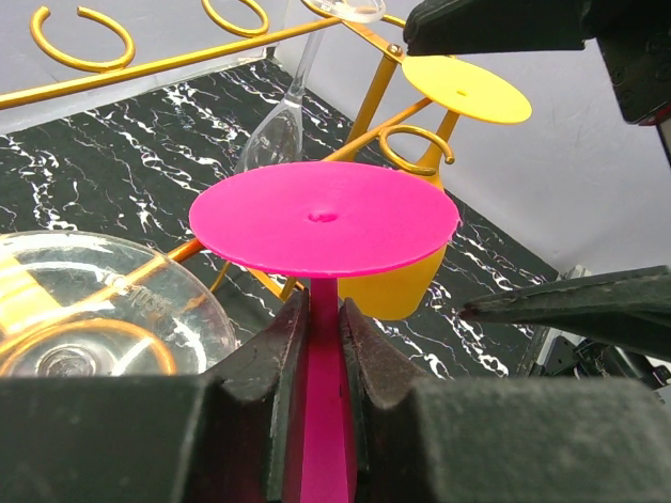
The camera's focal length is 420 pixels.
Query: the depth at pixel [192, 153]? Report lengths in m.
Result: ~0.618 metres
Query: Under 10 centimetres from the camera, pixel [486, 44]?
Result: no
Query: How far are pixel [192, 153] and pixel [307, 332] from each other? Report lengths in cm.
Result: ~56.0 centimetres
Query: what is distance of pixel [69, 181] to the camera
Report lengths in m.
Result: ~0.518 metres
